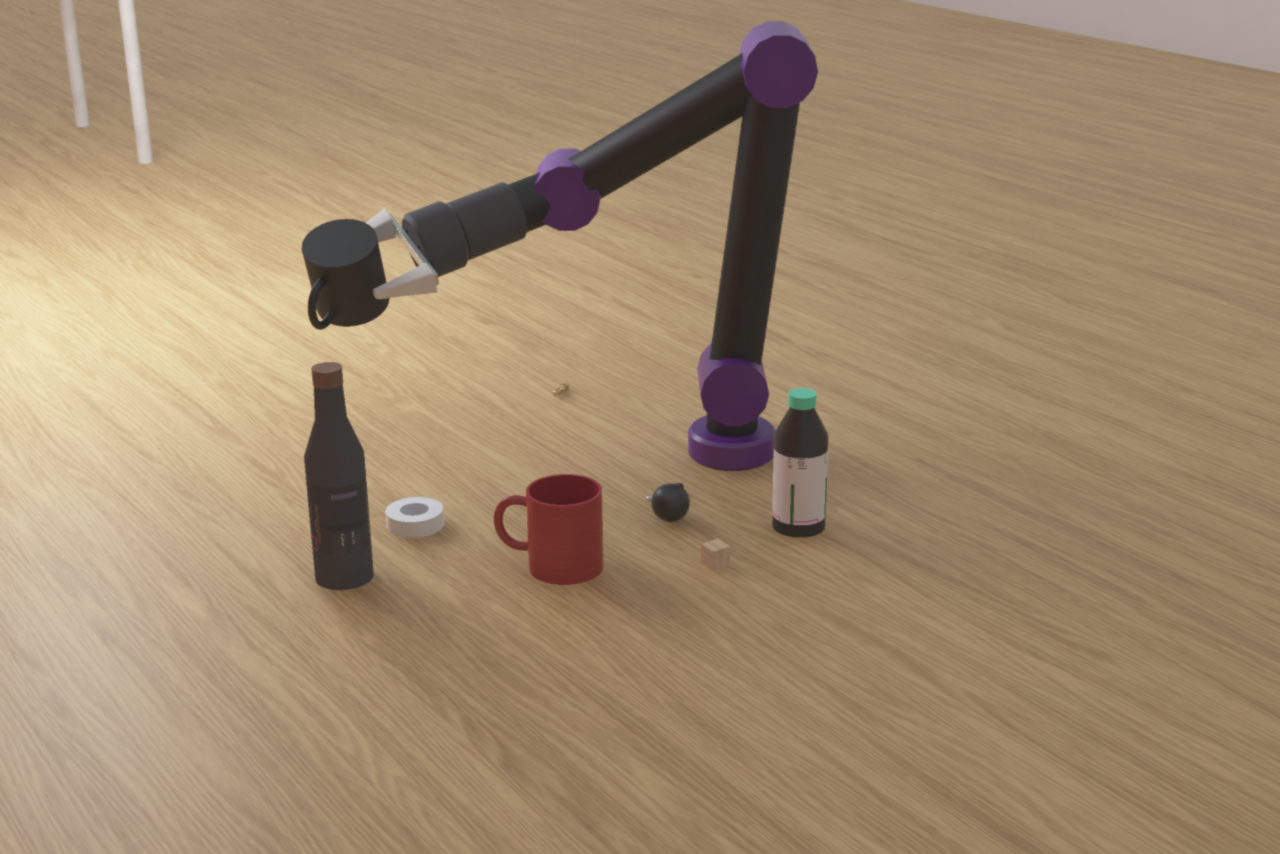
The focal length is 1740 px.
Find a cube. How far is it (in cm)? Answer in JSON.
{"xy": [715, 554], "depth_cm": 179.1}
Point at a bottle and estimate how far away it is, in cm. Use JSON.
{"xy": [800, 468], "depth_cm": 183.2}
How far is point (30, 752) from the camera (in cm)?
149.9
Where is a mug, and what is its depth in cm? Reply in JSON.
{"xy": [559, 528], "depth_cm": 174.6}
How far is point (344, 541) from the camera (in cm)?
174.4
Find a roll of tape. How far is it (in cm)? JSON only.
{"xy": [414, 517], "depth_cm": 187.5}
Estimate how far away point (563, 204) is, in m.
2.02
